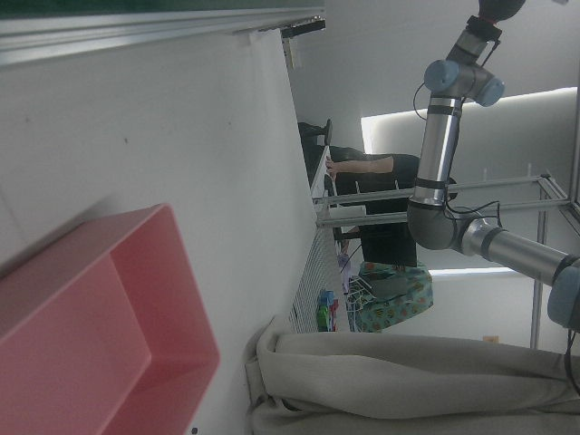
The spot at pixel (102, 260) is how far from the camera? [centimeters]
50.2 centimeters.
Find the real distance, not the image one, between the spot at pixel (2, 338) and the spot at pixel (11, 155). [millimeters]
206 millimeters.
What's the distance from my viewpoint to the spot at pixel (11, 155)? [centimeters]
39.9 centimeters.
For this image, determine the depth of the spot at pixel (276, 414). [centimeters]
86.5 centimeters.
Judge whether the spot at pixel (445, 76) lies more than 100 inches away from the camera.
No.
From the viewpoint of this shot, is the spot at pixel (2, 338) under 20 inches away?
Yes.
